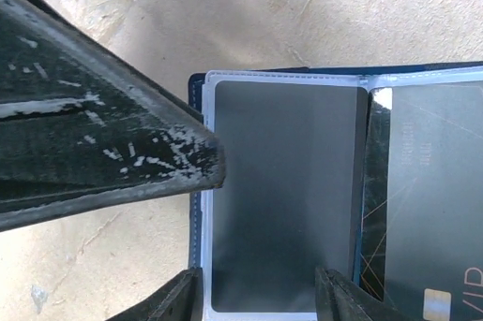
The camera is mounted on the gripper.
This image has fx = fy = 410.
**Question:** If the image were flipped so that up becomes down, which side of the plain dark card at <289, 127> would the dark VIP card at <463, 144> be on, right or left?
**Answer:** Right

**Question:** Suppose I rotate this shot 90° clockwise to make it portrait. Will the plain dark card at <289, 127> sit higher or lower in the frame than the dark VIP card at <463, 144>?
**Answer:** Higher

